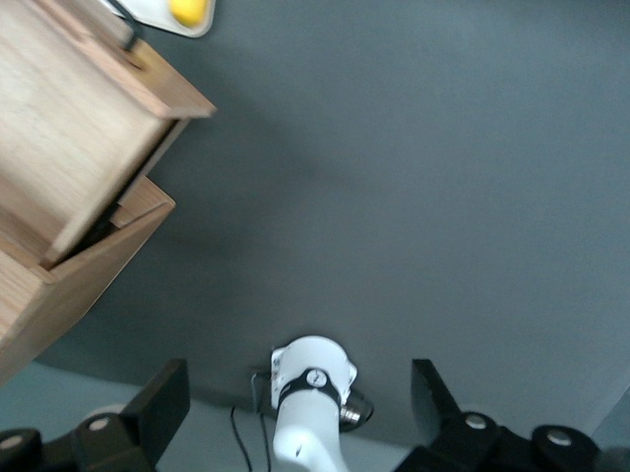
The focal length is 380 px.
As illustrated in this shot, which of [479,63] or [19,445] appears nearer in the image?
[19,445]

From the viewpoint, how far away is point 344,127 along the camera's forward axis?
658mm

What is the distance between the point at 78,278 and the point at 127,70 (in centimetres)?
30.1

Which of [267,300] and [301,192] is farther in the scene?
[267,300]

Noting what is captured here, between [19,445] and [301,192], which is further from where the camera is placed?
[301,192]

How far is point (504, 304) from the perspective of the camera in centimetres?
77.7

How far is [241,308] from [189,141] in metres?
0.355

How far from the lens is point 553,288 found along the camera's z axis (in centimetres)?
75.8

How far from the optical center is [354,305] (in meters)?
0.792

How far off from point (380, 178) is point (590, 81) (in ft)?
1.219

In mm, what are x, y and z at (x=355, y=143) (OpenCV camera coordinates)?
(64, -165, 668)

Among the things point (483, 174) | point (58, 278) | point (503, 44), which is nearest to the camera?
point (58, 278)

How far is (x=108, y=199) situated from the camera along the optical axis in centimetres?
42.3

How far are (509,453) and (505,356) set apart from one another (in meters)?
0.846

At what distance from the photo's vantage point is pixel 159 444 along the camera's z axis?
11.8cm

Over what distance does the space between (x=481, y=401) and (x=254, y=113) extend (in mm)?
805

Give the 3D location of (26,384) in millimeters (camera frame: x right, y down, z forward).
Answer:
(-714, 362, 915)

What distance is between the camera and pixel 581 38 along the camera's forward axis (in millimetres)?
592

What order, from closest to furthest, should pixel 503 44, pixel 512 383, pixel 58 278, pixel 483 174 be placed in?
pixel 58 278 < pixel 503 44 < pixel 483 174 < pixel 512 383

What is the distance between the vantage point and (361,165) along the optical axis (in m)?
0.682

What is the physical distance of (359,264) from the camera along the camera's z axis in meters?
0.755

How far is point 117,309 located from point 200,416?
33.4 cm

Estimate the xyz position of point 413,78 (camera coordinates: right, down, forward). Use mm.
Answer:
(156, -262, 624)
